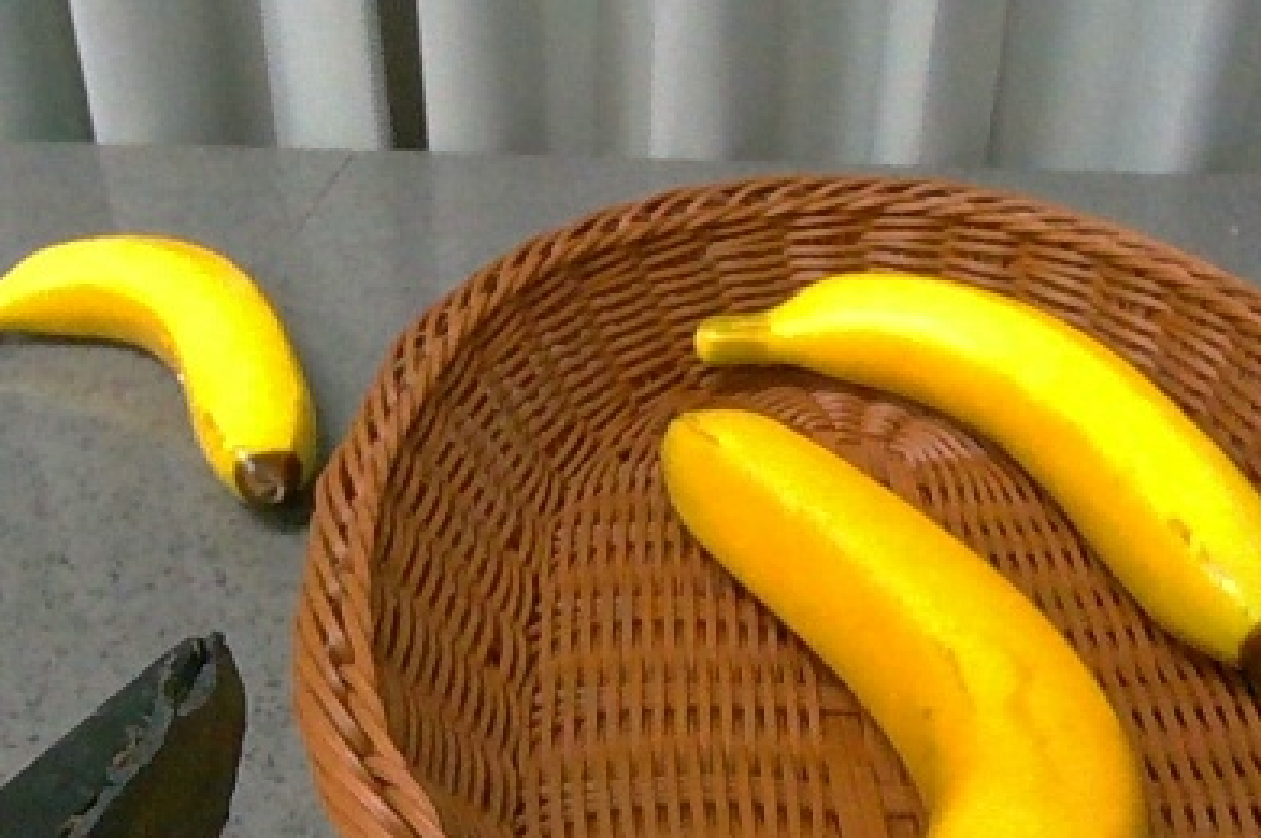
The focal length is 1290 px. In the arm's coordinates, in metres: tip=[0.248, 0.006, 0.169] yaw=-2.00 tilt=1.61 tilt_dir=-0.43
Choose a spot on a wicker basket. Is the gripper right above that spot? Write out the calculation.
Wicker basket: at (604, 791)
Going straight down, the gripper lands: below the picture
Error right in the picture ≈ -0.014 m
Error up in the picture ≈ 0.119 m
Picture right, in the arm's axes = (cos(yaw), sin(yaw)) = (cos(-2.00), sin(-2.00)) = (-0.416, -0.909)
Picture up, in the arm's axes = (-sin(yaw), cos(yaw)) = (0.909, -0.416)
Move = error right × picture right + error up × picture up = -0.014 × (-0.416, -0.909) + 0.119 × (0.909, -0.416) = (0.114, -0.037) m
Goal = tip + move = (0.248, 0.006) + (0.114, -0.037) = (0.362, -0.031) m
Distance to move = √(0.114² + (-0.037)²) = 0.120 m
Lined up (within 0.02 m)? 0.120 ≥ 0.02, so no
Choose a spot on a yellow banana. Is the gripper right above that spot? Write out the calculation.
Yellow banana: at (1172, 517)
Going straight down, the gripper lands: below the picture
Error right in the picture ≈ 0.122 m
Error up in the picture ≈ 0.176 m
Picture right, in the arm's axes = (cos(yaw), sin(yaw)) = (cos(-2.00), sin(-2.00)) = (-0.416, -0.909)
Picture up, in the arm's axes = (-sin(yaw), cos(yaw)) = (0.909, -0.416)
Move = error right × picture right + error up × picture up = 0.122 × (-0.416, -0.909) + 0.176 × (0.909, -0.416) = (0.109, -0.184) m
Goal = tip + move = (0.248, 0.006) + (0.109, -0.184) = (0.357, -0.178) m
Distance to move = √(0.109² + (-0.184)²) = 0.214 m
Lined up (within 0.02 m)? 0.214 ≥ 0.02, so no
